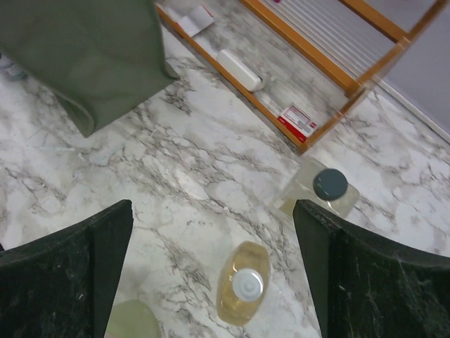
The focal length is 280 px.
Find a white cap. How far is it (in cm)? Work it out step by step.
Position in the image: (242, 282)
Opposite edges: (247, 268), (247, 301)
Apparent size = 301 - 268 = 33 px
Physical size ≈ 3.0 cm
Depth = focal length * physical size / apparent size = 280 * 3.0 / 33 = 25.5 cm
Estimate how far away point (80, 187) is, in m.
0.472
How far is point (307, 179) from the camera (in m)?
0.319
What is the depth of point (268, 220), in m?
0.466
